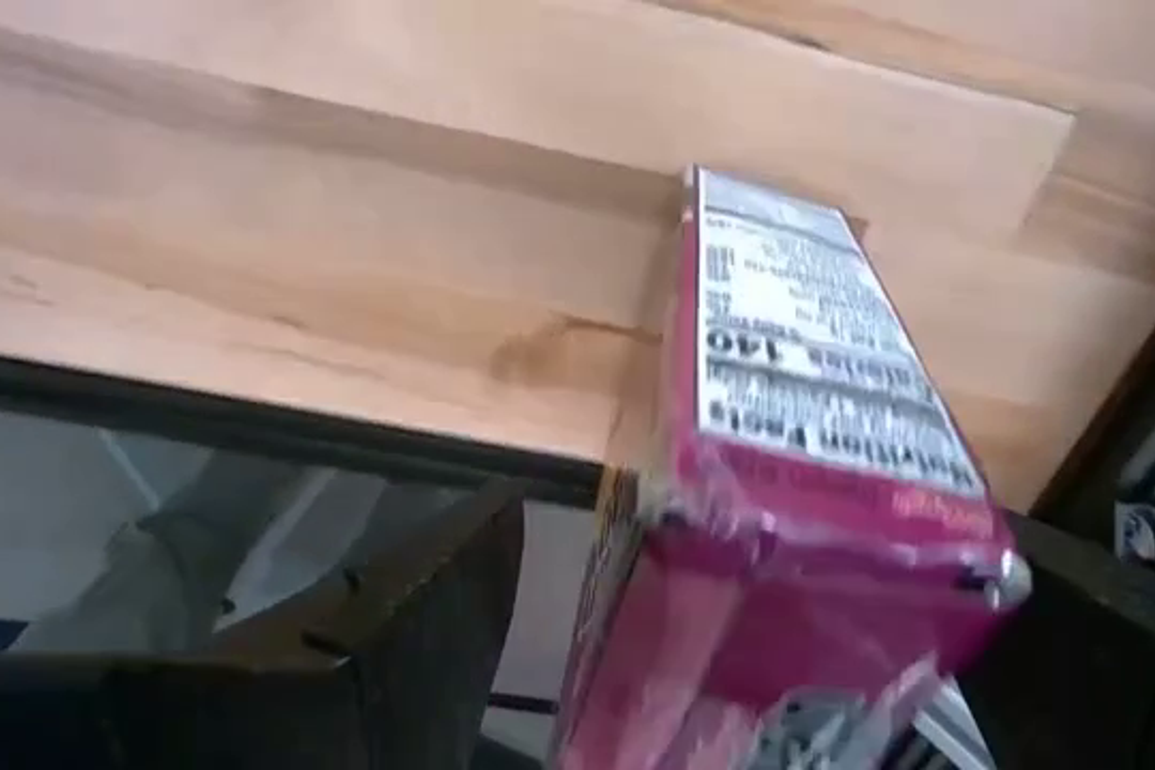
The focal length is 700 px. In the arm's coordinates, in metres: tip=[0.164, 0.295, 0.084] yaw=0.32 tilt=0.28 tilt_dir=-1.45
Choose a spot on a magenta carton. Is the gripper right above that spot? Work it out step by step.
Magenta carton: pixel (813, 514)
Spot straight below the gripper: (717, 504)
Offset right in the picture: about 0.006 m
Offset up in the picture: about 0.032 m
Picture right, in the arm's axes = (cos(yaw), sin(yaw)) = (cos(0.32), sin(0.32)) = (0.949, 0.315)
Picture up, in the arm's axes = (-sin(yaw), cos(yaw)) = (-0.315, 0.949)
Move = offset right * picture right + offset up * picture up = 0.006 * (0.949, 0.315) + 0.032 * (-0.315, 0.949) = (-0.004, 0.032) m
Target = tip + move = (0.164, 0.295) + (-0.004, 0.032) = (0.160, 0.327) m
Length of the move = sqrt((-0.004)^2 + 0.032^2) = 0.032 m
Lined up (within 0.02 m)? 0.032 >= 0.02, so no
